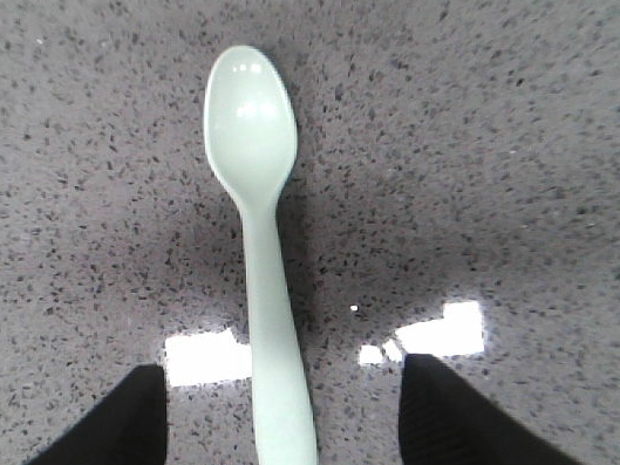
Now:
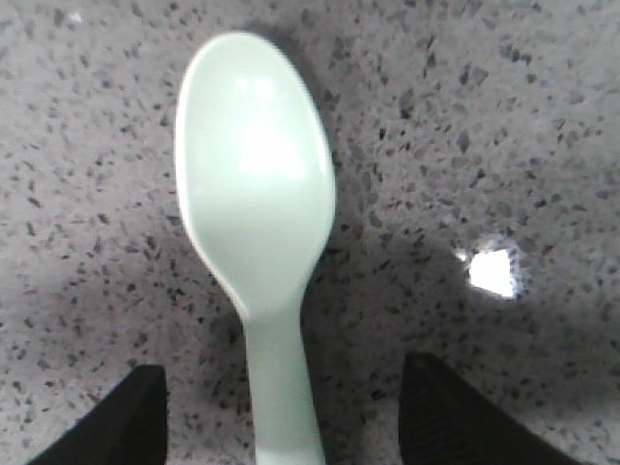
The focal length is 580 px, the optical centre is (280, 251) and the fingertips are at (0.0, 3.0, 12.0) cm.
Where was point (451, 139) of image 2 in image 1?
[365, 113]
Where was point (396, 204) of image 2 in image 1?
[334, 151]
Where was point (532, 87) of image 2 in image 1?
[409, 83]
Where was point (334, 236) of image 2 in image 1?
[297, 170]
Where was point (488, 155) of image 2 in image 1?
[385, 122]
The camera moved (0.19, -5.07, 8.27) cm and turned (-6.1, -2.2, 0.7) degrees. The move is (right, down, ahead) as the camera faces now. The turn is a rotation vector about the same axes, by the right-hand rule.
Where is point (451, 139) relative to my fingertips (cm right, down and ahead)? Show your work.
In image 1: (365, 113)
Lens distortion: small
With the camera's turn undone = (365, 113) rotated by (6.1, 2.2, -0.7) degrees = (389, 43)
Shift in y = 43 − 139 = -96 px
Pixels from centre = 43 − 251 = -208 px
Depth = (focal length × move down − pixels from centre × move ahead) / shift = (580 × (-5.07) − (-208) × 8.27) / (-96) = (-2940.6 − (-1720.16)) / (-96) = -1220.44 / (-96) = 12.7 cm
Right of the camera = (x − centre x) × depth / focal length = (451 − 280) × 12.7 / 580 = 3.7 cm
Down from the camera = (y − centre y) × depth / focal length = (139 − 251) × 12.7 / 580 = -2.5 cm
From the fingertips = (right, down, depth) − fingertips = (3.7, -2.5, 12.7) − (0.0, 3.0, 12.0) = (3.7, -5.5, 0.7) cm
Between the fingers? no
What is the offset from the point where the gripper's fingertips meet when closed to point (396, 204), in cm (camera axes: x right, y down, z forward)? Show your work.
In image 1: (334, 151)
Lens distortion: small
With the camera's turn undone = (334, 151) rotated by (6.1, 2.2, -0.7) degrees = (357, 85)
Shift in y = 85 − 204 = -119 px
Pixels from centre = 85 − 251 = -166 px
Depth = (focal length × move down − pixels from centre × move ahead) / shift = (580 × (-5.07) − (-166) × 8.27) / (-119) = (-2940.6 − (-1372.82)) / (-119) = -1567.78 / (-119) = 13.2 cm
Right of the camera = (x − centre x) × depth / focal length = (396 − 280) × 13.2 / 580 = 2.6 cm
Down from the camera = (y − centre y) × depth / focal length = (204 − 251) × 13.2 / 580 = -1.1 cm
From the fingertips = (right, down, depth) − fingertips = (2.6, -1.1, 13.2) − (0.0, 3.0, 12.0) = (2.6, -4.1, 1.2) cm
Between the fingers? no
